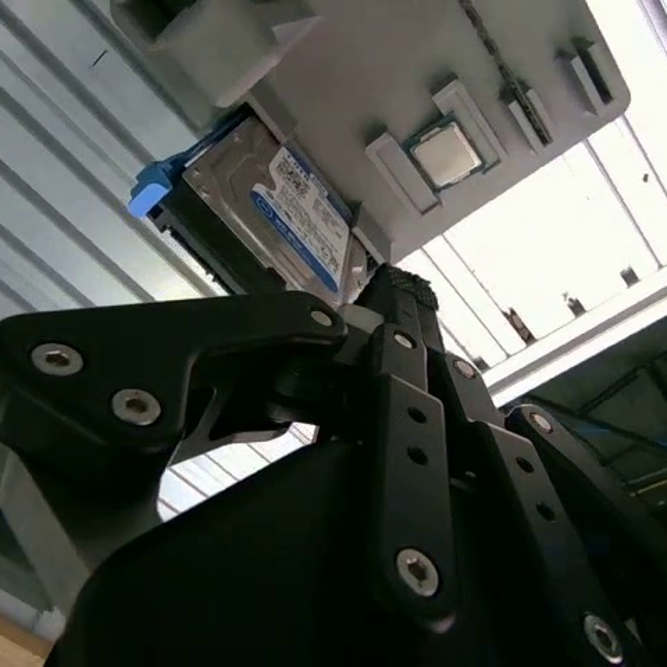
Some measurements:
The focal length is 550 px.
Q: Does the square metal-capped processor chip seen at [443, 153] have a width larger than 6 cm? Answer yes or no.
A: no
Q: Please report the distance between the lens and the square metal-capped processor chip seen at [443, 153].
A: about 12.6 in
